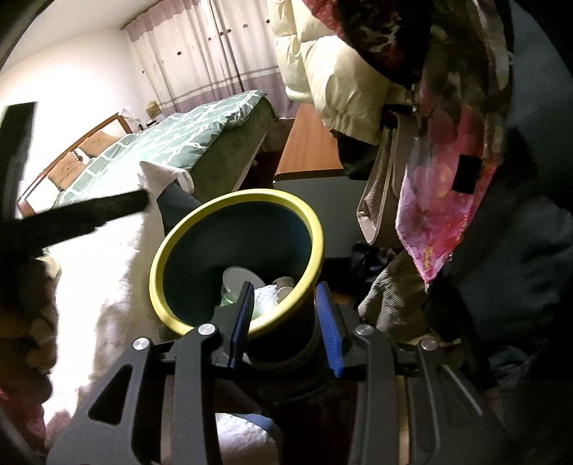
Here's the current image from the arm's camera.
quick check: the surface at <134, 253> or the surface at <130, 106> closer to cam? Answer: The surface at <134, 253>.
Estimate how far from the lens the surface at <382, 125> is. Roughly is fine. Answer: 22 cm.
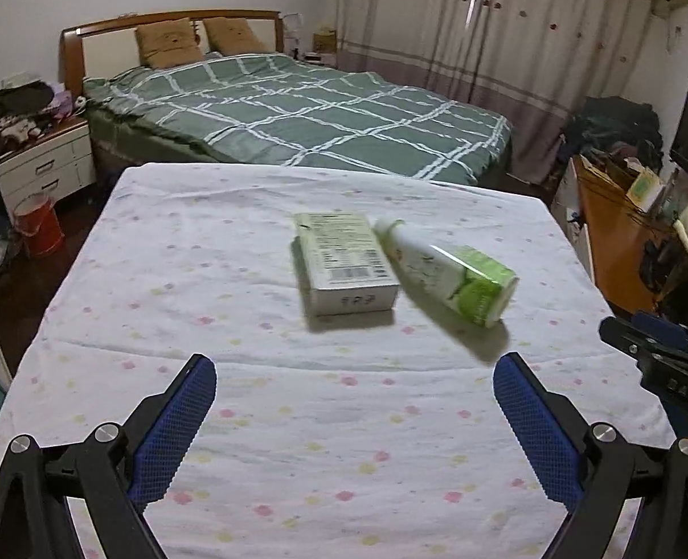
quick check: the surface at <393, 327> or the surface at <574, 134> closer to cam? Answer: The surface at <393, 327>.
Estimate how far from the lens the surface at <254, 44> is. Roughly is fine. Answer: 217 cm.
